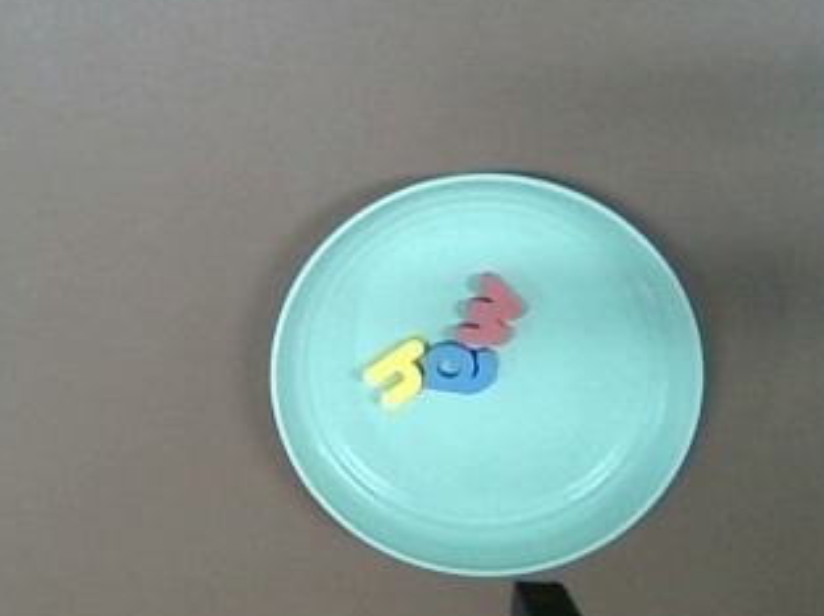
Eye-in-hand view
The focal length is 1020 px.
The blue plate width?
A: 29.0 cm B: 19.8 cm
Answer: B
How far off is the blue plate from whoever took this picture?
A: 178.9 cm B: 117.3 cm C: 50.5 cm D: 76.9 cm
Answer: C
